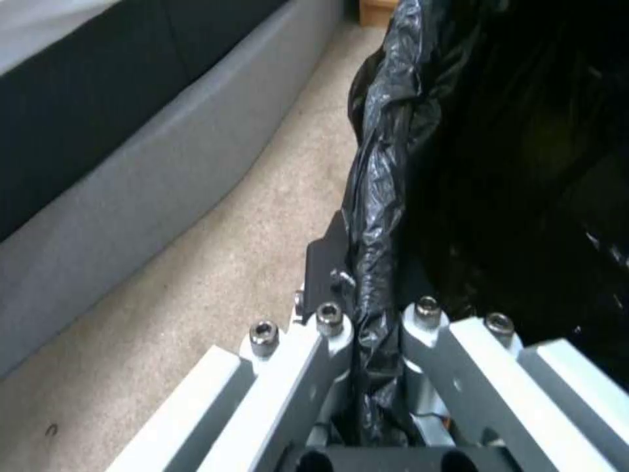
the spot at pixel (496,44) compared to the spot at pixel (316,139), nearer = The spot at pixel (496,44).
camera-to-spot at pixel (223,121) distance = 613 millimetres.
straight-line distance the spot at pixel (208,184) to the spot at pixel (223,121) = 97 millimetres.
measured depth of the spot at pixel (44,406) = 472 millimetres.
camera-to-spot at pixel (208,184) distance = 636 millimetres.
closer: the spot at pixel (67,37) or the spot at pixel (163,309) = The spot at pixel (67,37).
